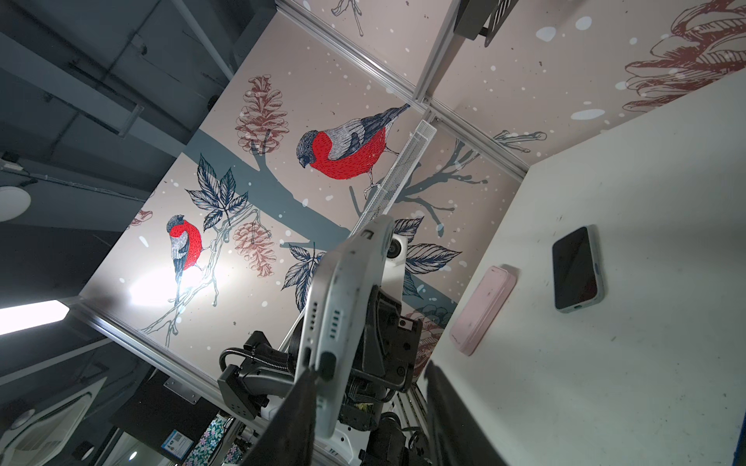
To slide the black phone away from the centre of the photo, which side of it should you push on, right or left?
left

What sign is the pink case located at (493, 290)'s horizontal offset from centre if leftward counts as positive, positive or negative?
negative

